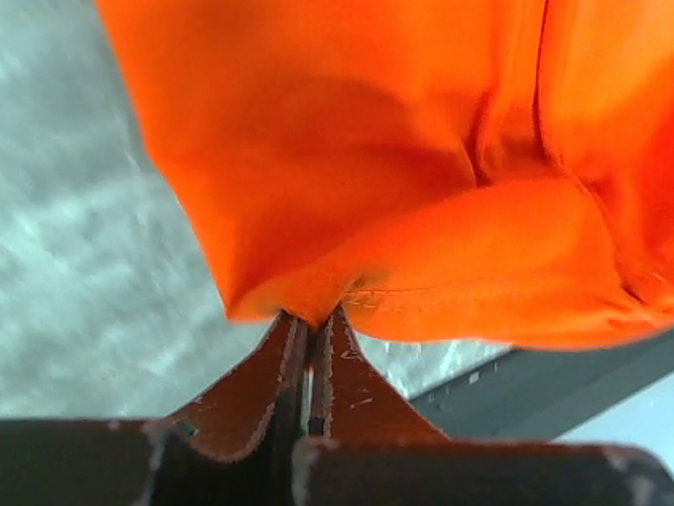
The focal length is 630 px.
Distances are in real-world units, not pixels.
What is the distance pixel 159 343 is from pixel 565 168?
0.504ft

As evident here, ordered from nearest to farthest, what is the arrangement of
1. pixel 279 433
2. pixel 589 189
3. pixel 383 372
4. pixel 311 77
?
pixel 279 433 → pixel 311 77 → pixel 589 189 → pixel 383 372

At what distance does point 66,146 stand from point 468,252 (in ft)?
0.372

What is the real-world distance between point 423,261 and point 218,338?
0.279 ft

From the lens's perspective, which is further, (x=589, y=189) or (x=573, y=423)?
(x=573, y=423)

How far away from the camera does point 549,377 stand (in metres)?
0.354

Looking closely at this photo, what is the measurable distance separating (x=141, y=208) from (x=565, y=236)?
0.445 feet

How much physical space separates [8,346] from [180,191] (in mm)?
74

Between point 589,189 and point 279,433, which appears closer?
point 279,433

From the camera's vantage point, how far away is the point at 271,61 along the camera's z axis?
0.163 m

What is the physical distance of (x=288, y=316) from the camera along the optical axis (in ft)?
0.438

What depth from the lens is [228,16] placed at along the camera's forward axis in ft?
0.494

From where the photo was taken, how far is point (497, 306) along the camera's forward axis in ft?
0.669

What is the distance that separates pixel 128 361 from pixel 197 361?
2.5 cm

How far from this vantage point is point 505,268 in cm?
19.6

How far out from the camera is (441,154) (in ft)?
0.651

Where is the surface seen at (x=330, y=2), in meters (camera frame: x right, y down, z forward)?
(-0.002, -0.065, 0.160)

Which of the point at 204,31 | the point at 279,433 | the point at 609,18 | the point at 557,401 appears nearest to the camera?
the point at 279,433

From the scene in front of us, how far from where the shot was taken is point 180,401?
0.235 metres

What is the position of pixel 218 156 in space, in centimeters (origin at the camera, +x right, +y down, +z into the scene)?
(-3.1, -2.6, 16.7)

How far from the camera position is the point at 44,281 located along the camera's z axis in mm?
178

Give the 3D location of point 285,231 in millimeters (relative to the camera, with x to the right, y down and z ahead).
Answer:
(-14, -6, 171)

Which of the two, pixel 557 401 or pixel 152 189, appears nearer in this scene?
pixel 152 189
